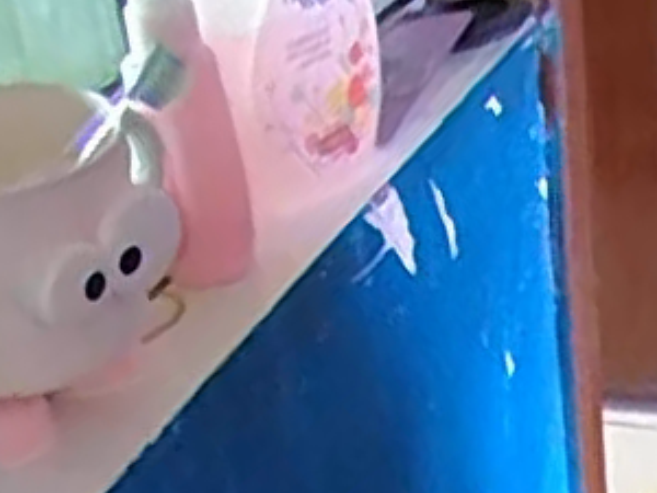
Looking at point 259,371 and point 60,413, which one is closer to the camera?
point 60,413

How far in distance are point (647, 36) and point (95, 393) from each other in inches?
52.46

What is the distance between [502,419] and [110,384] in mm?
367

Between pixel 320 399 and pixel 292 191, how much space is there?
94 millimetres

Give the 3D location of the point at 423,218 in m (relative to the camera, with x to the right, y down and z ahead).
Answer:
(0.048, -0.014, 0.678)

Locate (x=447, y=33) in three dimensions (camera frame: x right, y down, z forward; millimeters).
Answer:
(66, -118, 754)

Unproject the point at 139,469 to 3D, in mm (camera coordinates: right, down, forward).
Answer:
(-65, 77, 471)

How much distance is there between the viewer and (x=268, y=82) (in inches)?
22.77

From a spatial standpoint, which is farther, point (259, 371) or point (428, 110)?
point (428, 110)

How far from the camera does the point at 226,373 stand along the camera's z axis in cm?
51.5

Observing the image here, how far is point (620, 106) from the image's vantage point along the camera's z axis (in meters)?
1.71

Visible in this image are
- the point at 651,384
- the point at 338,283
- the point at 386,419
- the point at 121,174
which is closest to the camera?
the point at 121,174

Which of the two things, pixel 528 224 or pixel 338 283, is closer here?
pixel 338 283

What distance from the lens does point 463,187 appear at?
724mm

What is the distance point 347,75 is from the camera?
61.6 centimetres

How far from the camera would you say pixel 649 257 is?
180.5cm

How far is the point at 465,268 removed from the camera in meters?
0.73

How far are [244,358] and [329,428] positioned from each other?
81 millimetres

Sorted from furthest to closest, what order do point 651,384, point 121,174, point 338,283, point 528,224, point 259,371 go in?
point 651,384, point 528,224, point 338,283, point 259,371, point 121,174

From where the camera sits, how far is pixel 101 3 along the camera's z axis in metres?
2.46

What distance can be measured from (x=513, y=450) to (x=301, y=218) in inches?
11.59

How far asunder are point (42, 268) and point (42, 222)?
1.4 centimetres

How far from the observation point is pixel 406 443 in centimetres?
67.7
